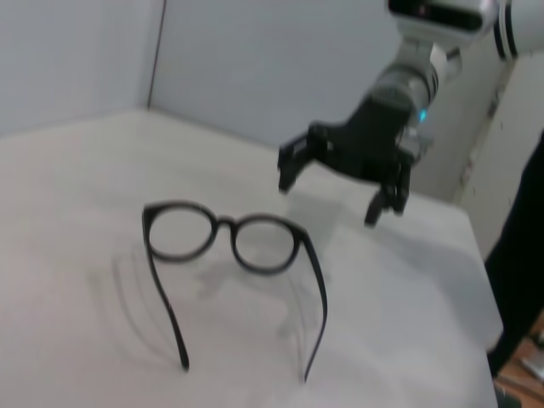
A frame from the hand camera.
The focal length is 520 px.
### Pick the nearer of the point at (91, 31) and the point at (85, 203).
point at (85, 203)

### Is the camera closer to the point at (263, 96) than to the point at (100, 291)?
No.

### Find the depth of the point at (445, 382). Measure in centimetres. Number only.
39.0

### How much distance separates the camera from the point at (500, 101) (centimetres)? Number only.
186.4

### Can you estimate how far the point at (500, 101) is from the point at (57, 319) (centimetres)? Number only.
185.7

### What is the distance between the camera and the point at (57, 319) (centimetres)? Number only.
34.7

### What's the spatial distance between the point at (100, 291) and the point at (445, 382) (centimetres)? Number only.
26.6

